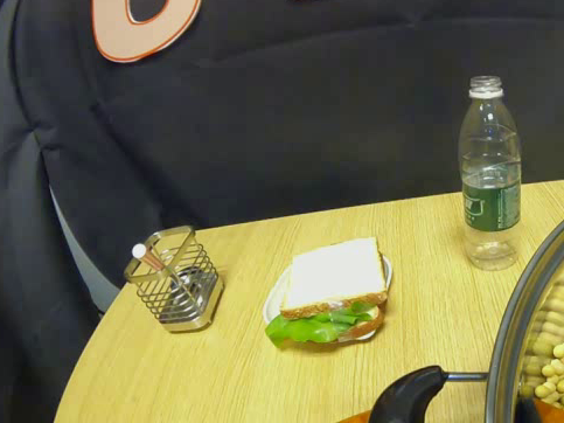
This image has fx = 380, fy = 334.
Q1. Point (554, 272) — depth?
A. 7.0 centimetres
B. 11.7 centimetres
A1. B.

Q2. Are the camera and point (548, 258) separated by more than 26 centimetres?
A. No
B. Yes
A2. A.

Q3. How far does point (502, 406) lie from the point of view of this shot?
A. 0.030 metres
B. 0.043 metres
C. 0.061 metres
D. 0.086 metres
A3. D.

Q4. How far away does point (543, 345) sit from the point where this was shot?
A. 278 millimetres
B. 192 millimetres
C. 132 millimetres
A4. C.

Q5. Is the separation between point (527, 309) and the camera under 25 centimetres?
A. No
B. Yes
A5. B.

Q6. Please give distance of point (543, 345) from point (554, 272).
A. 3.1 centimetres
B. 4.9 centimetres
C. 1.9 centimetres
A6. B.

